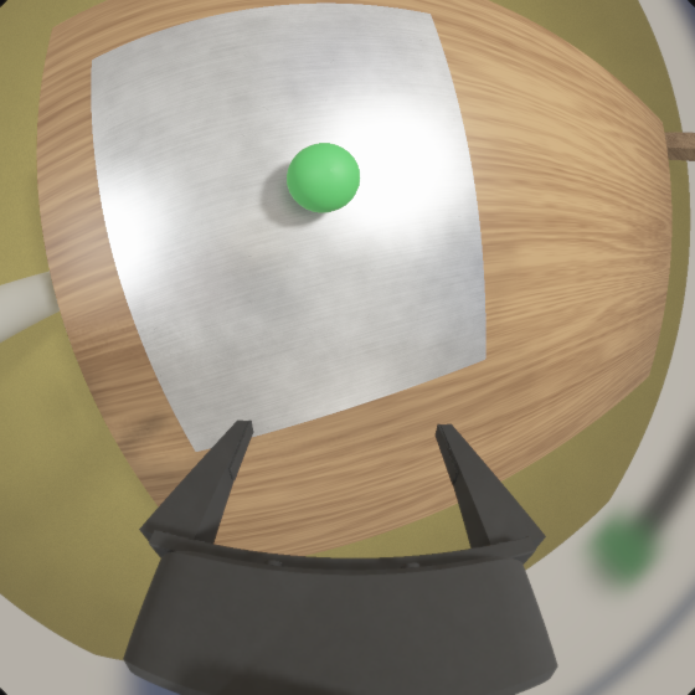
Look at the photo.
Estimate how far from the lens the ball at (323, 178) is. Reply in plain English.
Approximately 18.3 cm.
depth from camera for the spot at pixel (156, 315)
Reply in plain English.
23.1 cm from the camera.
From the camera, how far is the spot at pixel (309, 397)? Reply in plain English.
30.1 cm or so.
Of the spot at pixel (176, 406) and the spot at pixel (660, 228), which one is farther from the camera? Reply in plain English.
The spot at pixel (660, 228) is further away.
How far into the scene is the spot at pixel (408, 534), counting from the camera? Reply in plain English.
It's about 151.0 cm away.
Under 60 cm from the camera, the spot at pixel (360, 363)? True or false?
True.
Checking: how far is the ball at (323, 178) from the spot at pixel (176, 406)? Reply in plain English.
24.5 cm
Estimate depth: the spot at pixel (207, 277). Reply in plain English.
The spot at pixel (207, 277) sits about 23.5 cm away.
